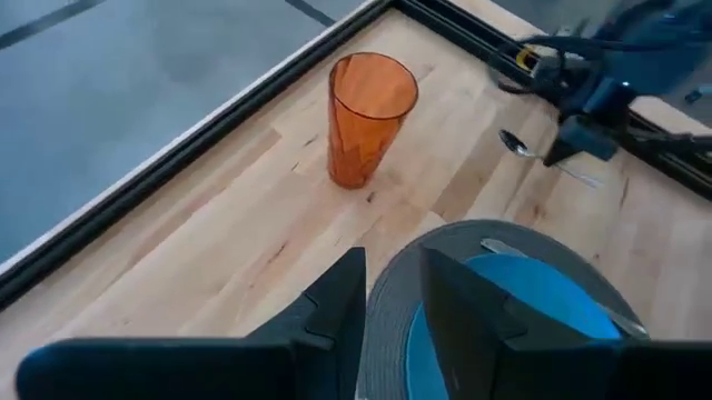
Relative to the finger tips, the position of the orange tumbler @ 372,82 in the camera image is higher.
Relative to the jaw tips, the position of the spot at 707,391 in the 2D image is lower.
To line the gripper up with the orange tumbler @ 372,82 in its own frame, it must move 4.5 centimeters up.
